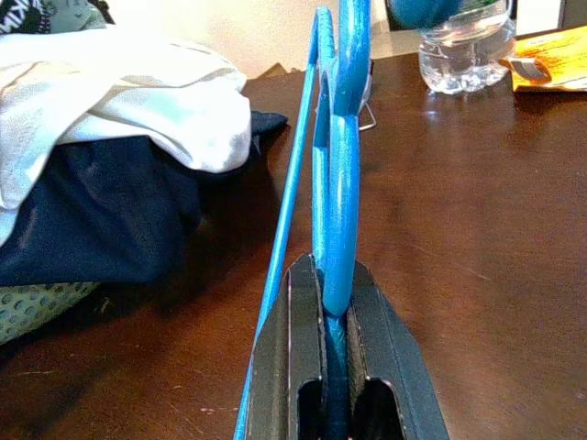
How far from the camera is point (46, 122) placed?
0.190 m

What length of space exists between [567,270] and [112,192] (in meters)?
0.254

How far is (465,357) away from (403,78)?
35.5cm

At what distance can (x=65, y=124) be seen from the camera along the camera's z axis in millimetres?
191

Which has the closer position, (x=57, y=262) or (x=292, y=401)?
(x=292, y=401)

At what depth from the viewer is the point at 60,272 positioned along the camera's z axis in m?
0.214

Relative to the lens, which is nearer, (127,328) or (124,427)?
(124,427)

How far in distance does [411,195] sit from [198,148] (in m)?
0.158

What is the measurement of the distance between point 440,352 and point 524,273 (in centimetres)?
6.8

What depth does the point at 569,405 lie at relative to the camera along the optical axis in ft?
0.507

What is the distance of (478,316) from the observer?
194mm

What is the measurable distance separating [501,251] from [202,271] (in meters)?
0.205

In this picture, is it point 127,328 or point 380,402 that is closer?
point 380,402

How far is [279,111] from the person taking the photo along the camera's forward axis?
47.5 cm

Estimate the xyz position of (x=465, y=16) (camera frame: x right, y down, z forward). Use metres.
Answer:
(0.148, -0.176, 0.328)

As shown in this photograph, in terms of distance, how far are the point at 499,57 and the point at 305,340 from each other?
0.382 m

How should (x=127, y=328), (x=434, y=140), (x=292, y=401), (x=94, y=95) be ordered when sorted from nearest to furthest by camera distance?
(x=292, y=401)
(x=94, y=95)
(x=127, y=328)
(x=434, y=140)

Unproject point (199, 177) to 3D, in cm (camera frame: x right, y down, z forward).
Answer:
(-6.5, -2.6, 24.7)

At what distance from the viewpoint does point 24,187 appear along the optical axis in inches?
7.64

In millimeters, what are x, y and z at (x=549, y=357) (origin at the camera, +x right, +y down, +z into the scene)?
(115, 65, 170)

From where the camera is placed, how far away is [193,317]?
25.1 cm

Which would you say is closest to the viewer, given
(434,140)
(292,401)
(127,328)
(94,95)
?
(292,401)

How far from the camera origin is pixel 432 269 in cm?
22.3
